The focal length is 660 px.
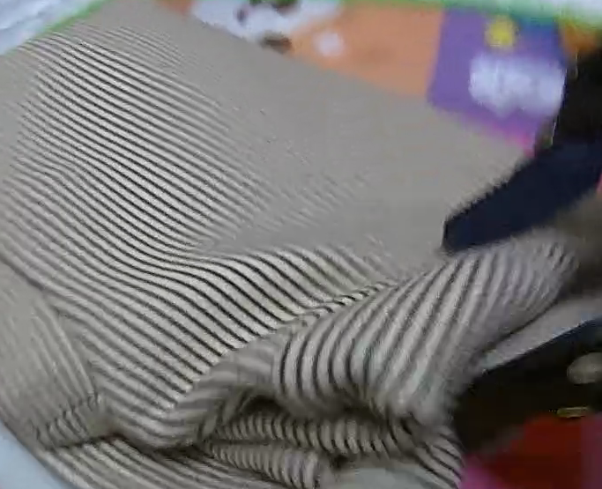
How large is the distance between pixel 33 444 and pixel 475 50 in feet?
0.99

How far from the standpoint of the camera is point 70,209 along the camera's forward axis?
22.2 centimetres

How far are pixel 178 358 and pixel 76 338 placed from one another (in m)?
0.03

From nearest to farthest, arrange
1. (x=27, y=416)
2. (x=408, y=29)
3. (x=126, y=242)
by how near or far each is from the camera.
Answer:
(x=27, y=416) → (x=126, y=242) → (x=408, y=29)

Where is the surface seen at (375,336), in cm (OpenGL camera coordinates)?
(1.8, -2.1, -15.4)

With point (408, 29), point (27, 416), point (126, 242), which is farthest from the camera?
point (408, 29)

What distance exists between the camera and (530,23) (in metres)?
0.38

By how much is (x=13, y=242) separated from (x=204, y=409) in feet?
0.32

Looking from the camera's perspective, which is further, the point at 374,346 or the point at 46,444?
the point at 46,444

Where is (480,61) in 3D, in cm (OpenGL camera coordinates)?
(9.9, 10.4, -34.6)

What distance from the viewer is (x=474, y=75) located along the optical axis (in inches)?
13.24

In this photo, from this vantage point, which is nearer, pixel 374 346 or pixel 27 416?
pixel 374 346

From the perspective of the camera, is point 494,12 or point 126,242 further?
point 494,12

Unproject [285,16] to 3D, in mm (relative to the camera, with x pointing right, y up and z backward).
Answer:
(-8, 141, -388)

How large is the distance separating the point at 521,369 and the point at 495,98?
0.683ft

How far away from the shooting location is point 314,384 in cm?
15.7

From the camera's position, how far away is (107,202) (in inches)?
8.75

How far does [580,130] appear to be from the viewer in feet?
0.57

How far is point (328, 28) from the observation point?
377 millimetres

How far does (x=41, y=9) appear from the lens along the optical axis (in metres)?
0.48

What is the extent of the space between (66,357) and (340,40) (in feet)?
0.84

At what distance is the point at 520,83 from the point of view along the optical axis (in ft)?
1.08

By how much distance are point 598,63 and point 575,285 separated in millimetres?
69
